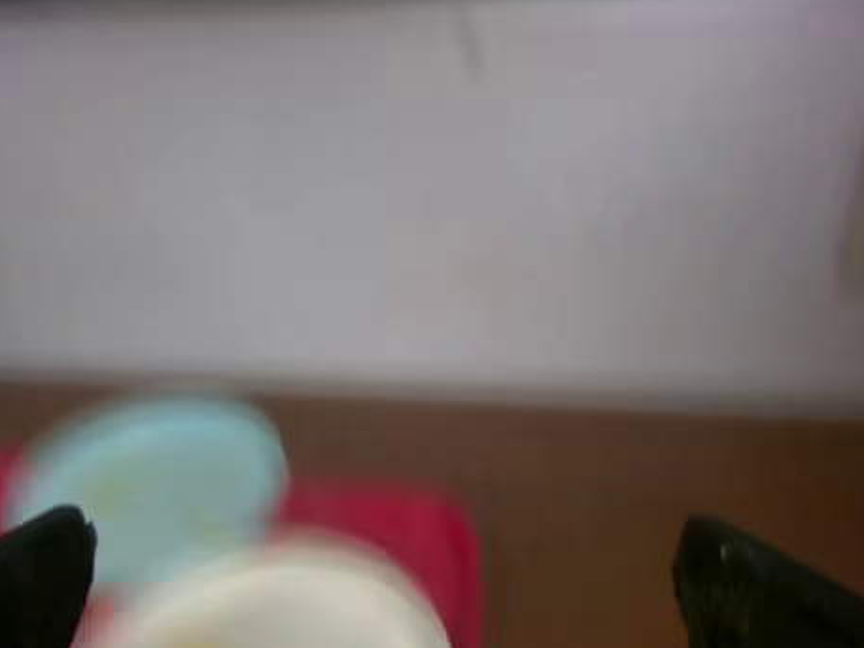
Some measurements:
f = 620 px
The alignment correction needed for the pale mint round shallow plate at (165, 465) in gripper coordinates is 0.17 meters left and 0.23 meters down.
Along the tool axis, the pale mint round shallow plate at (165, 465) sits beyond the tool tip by 0.30 meters.
